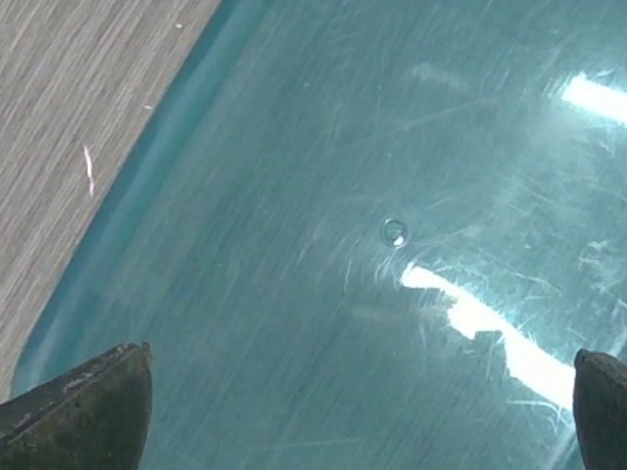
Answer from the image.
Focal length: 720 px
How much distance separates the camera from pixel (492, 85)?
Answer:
0.255 meters
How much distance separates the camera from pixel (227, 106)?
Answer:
0.268 meters
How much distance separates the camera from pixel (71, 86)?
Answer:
0.366 meters
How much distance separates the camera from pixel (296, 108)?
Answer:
0.263 meters
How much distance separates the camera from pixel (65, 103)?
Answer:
0.365 meters
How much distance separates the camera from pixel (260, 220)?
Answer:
0.260 meters
